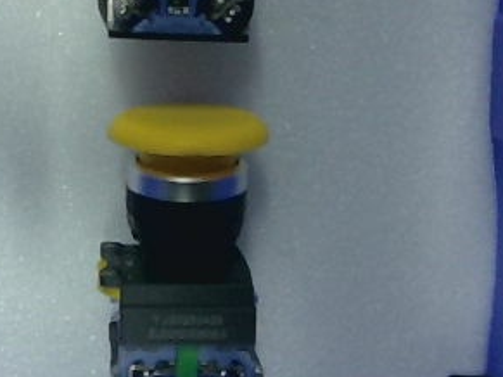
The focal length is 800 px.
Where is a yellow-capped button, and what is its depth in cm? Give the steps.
Position in the image: (154, 128)
Opposite edges: (109, 131), (267, 131)
Span in the image = 267 − 109 = 158 px
Real span ≈ 3.9 cm
Distance = focal length × real span / span in the image = 800 × 3.9 / 158 = 19.7 cm
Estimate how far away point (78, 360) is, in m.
0.221
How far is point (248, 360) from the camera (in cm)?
19.0
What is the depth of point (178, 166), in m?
0.189
